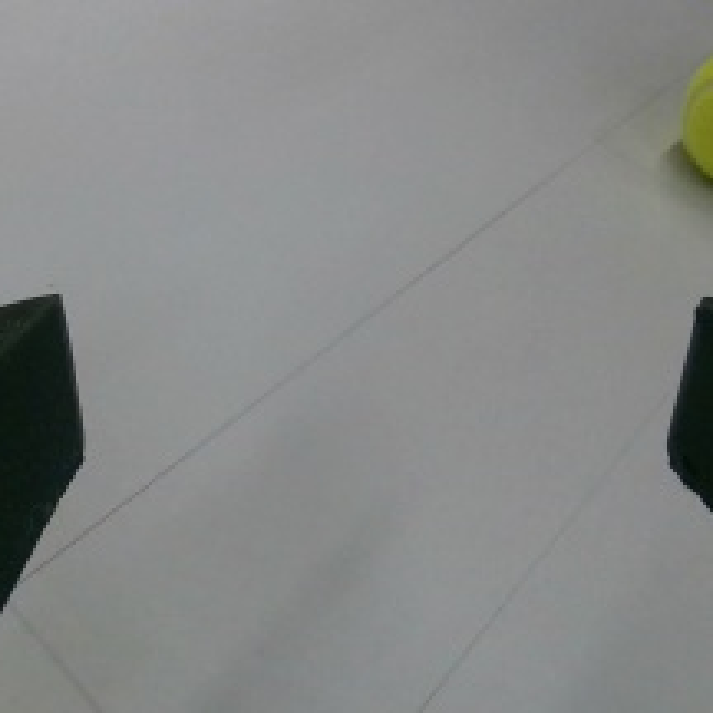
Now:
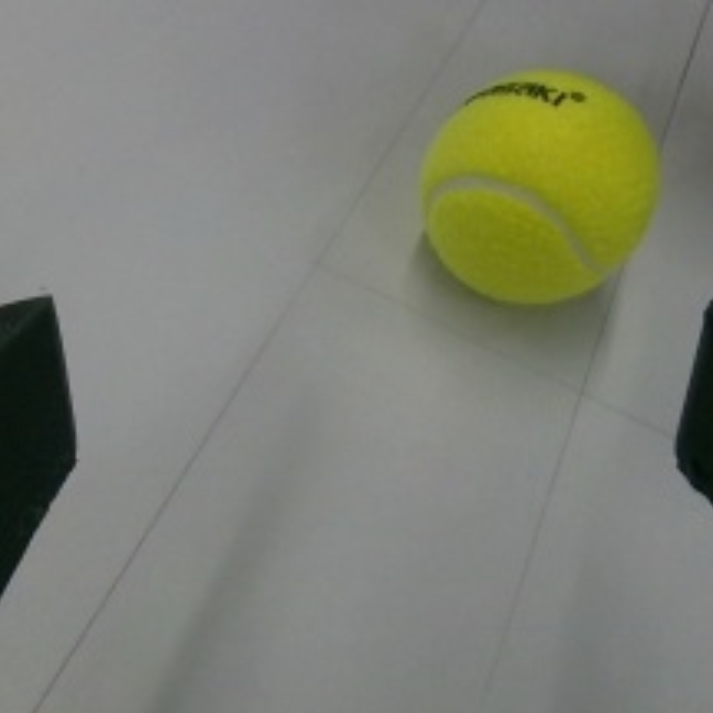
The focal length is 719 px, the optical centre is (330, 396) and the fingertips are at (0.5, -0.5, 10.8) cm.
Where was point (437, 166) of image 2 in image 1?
[707, 73]
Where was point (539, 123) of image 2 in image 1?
out of view
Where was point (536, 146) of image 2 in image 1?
out of view
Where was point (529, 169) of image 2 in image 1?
out of view
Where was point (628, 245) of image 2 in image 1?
out of view
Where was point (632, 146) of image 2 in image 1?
out of view
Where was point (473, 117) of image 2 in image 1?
out of view
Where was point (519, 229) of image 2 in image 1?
out of view
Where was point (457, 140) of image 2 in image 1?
out of view
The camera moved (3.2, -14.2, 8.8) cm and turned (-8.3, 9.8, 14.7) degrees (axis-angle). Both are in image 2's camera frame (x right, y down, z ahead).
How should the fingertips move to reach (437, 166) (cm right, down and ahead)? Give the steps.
Same point in image 1: (707, 73)
Lens distortion: small
Without the rotation = (707, 73) rotated by (8.3, -9.8, -14.7) degrees = (481, -109)
Disparity in y = -109 - 166 = -275 px
Pixels from centre = -109 - 396 = -505 px
Depth = (focal length · move down - pixels from centre · move ahead) / disparity = (719 · (-14.2) - (-505) · 8.8) / (-275) = (-10209.8 - (-4444)) / (-275) = -5765.8 / (-275) = 21.0 cm
Right of the camera = (x - centre x) · depth / focal length = (437 - 330) · 21.0 / 719 = 3.1 cm
Down from the camera = (y - centre y) · depth / focal length = (166 - 396) · 21.0 / 719 = -6.7 cm
From the fingertips = (right, down, depth) - fingertips = (3.1, -6.7, 21.0) - (0.5, -0.5, 10.8) = (2.6, -6.2, 10.2) cm
Would the fingertips close on that exact spot? no
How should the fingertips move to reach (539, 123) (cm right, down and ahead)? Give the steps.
Same point in image 1: out of view, so can't triangulate
Depth ≈ 18.5 cm
Right of the camera = (x - centre x) · depth / focal length = (539 - 330) · 18.5 / 719 = 5.4 cm
Down from the camera = (y - centre y) · depth / focal length = (123 - 396) · 18.5 / 719 = -7.0 cm
From the fingertips = (right, down, depth) - fingertips = (5.4, -7.0, 18.5) - (0.5, -0.5, 10.8) = (4.9, -6.5, 7.7) cm
Would the fingertips close on that exact spot? no
